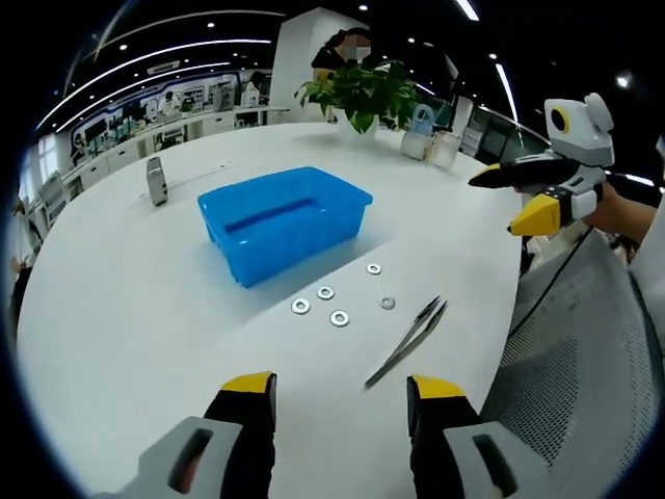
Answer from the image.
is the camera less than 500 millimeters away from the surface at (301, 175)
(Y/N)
Y
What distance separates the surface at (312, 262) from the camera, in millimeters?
223 millimeters
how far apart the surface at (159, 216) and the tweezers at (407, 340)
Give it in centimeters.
38.1 centimeters
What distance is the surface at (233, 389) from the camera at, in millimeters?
80 millimeters
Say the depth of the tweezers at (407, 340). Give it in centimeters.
17.2 centimeters
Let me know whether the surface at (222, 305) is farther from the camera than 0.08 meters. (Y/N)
Y
